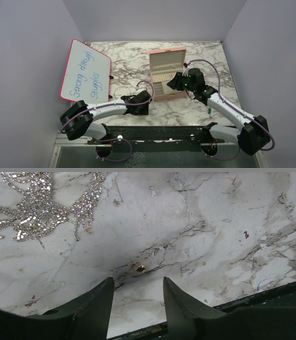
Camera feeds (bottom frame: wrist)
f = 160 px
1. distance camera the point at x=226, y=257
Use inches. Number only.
7.1
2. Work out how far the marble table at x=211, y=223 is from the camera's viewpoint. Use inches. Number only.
6.2
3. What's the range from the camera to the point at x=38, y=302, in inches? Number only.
5.8
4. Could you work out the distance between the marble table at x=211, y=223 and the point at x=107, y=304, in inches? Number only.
4.7
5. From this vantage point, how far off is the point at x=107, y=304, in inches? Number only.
4.6
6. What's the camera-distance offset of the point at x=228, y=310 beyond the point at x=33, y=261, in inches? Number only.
3.7
